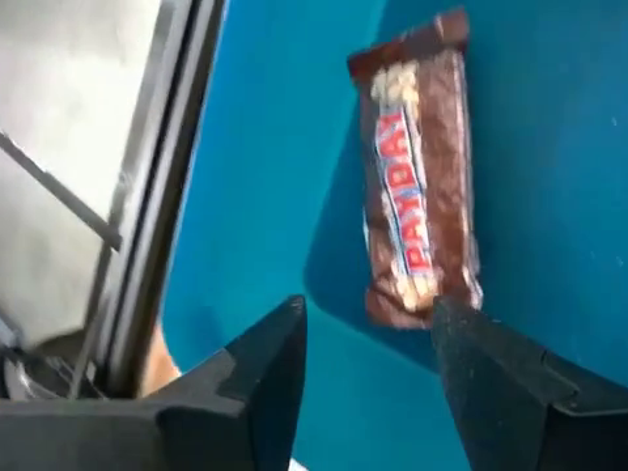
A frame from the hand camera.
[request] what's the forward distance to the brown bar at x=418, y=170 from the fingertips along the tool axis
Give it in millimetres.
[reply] It's 39 mm.
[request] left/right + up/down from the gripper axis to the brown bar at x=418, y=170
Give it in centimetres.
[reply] The gripper should go 1.7 cm right and 2.9 cm up.
